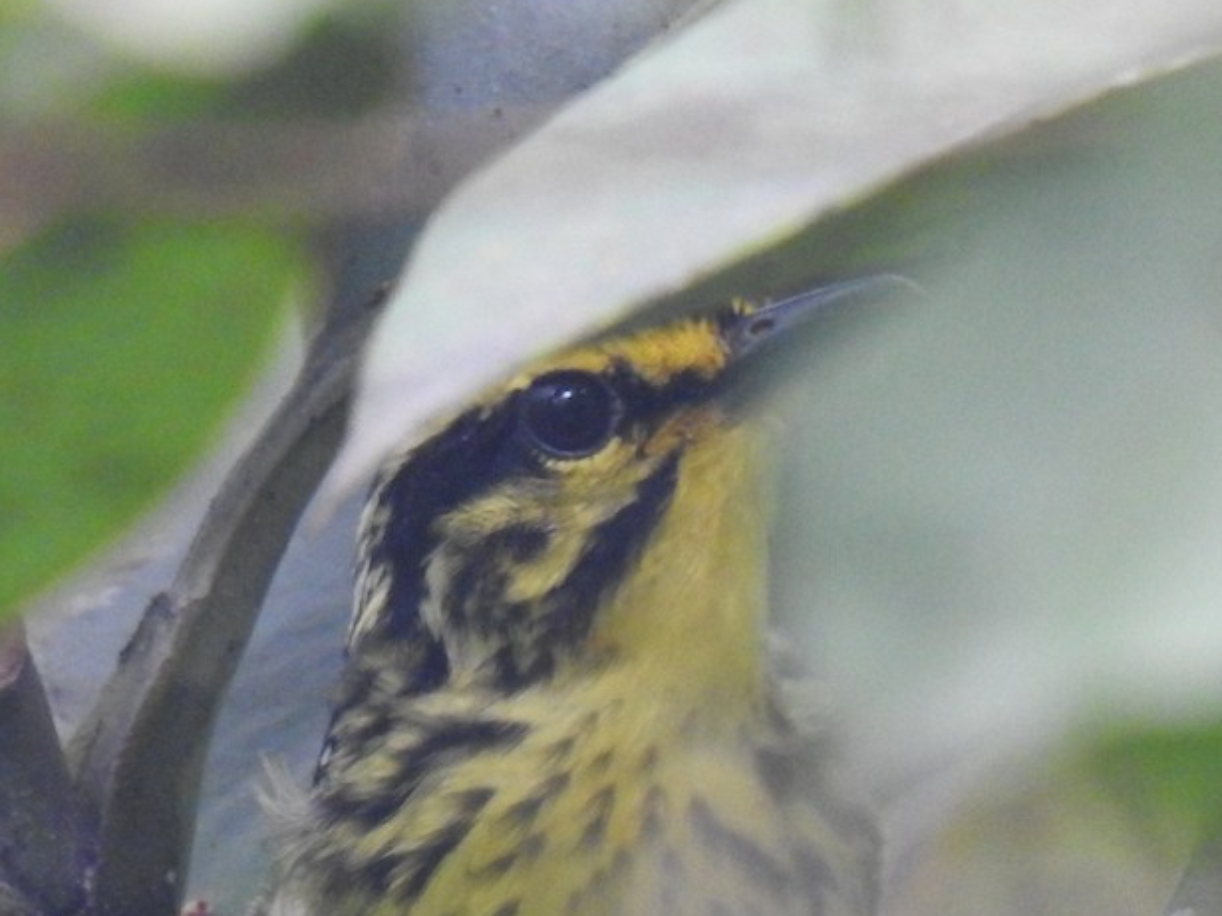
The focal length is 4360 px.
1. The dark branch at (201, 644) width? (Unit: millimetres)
9
